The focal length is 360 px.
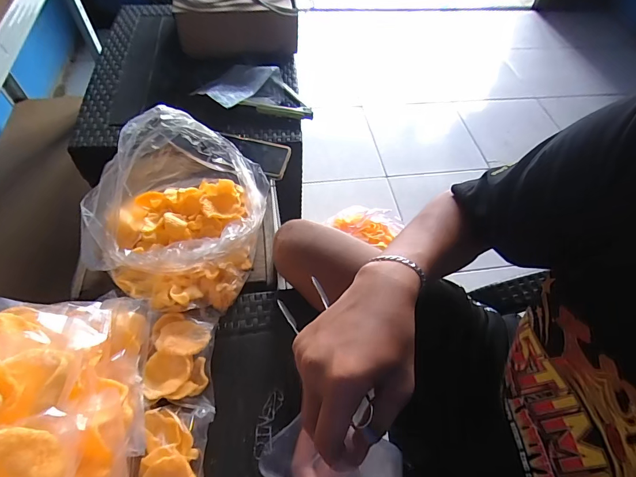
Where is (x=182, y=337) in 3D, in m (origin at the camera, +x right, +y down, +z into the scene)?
(-0.172, 0.125, 0.461)

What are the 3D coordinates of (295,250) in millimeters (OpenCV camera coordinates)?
(-29, 16, 480)

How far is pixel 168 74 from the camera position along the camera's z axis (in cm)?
76.8

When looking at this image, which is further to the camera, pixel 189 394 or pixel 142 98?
pixel 142 98

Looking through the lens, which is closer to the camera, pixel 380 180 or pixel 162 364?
pixel 162 364

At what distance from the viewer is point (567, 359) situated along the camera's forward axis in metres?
0.294

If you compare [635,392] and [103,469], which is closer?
[635,392]

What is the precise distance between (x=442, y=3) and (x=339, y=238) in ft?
8.367

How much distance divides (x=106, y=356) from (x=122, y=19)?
0.867 m

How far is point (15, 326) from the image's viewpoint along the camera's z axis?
0.309 m

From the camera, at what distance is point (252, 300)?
0.525 m

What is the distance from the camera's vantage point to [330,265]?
47.3 cm

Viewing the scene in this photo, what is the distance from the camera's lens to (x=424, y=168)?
1.478 metres

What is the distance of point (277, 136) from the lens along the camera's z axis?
0.721m

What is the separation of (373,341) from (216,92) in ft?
2.049

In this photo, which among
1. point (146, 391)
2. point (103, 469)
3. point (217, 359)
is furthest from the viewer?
point (217, 359)

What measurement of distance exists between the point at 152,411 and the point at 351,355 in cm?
28.0

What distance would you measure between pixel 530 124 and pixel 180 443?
1724 mm

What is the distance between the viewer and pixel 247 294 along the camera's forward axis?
1.736ft

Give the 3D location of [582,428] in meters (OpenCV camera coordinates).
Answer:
(0.210, 0.151, 0.289)

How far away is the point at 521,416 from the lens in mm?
349

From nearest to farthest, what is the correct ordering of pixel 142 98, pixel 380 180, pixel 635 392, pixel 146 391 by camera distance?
pixel 635 392
pixel 146 391
pixel 142 98
pixel 380 180

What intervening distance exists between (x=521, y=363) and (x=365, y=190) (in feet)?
3.102
